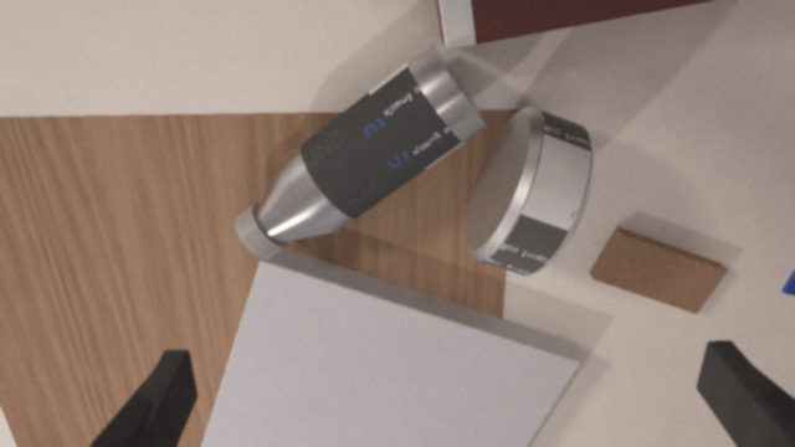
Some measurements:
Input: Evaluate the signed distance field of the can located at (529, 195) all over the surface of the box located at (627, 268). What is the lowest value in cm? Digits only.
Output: 6.2
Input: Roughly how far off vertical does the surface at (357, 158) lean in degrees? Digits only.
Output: 74
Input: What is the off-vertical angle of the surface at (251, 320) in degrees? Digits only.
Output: 90
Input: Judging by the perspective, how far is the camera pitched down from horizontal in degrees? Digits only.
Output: 64
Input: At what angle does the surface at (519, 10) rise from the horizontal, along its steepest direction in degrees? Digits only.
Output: 0
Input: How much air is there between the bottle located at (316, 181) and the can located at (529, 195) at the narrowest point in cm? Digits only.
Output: 1.3
